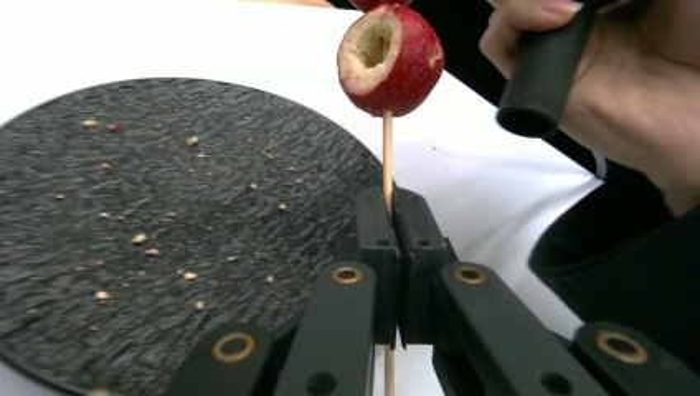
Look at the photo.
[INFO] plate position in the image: (151, 240)
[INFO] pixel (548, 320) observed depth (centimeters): 22.8
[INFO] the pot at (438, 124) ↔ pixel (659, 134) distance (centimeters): Not in view
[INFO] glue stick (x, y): Not found
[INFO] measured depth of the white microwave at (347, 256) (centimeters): Not in the image
